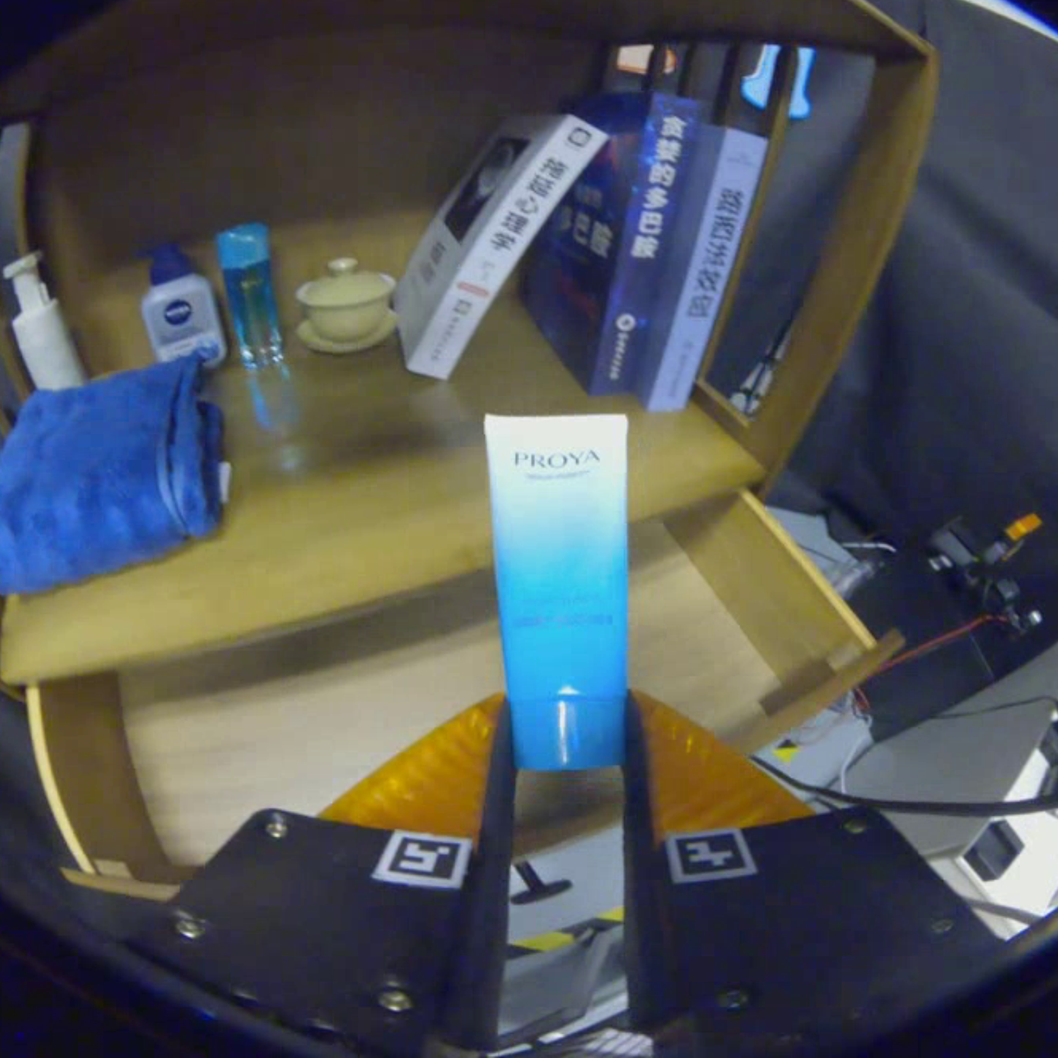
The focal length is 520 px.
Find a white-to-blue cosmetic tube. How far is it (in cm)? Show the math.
Position in the image: (559, 581)
Edge pixels: (499, 593), (628, 591)
Size in the image = √((628 − 499)² + (593 − 591)²) = 129 px
Real size ≈ 3.5 cm
Depth = focal length × real size ÷ size in the image = 520 × 3.5 ÷ 129 = 14.1 cm
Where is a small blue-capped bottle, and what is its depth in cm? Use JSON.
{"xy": [183, 312], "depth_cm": 29.4}
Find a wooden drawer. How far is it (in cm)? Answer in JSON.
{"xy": [290, 726], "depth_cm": 27.1}
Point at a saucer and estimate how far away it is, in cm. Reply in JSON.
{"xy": [369, 341], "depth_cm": 38.4}
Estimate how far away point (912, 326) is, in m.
0.842
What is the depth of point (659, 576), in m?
0.403
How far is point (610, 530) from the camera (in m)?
0.138
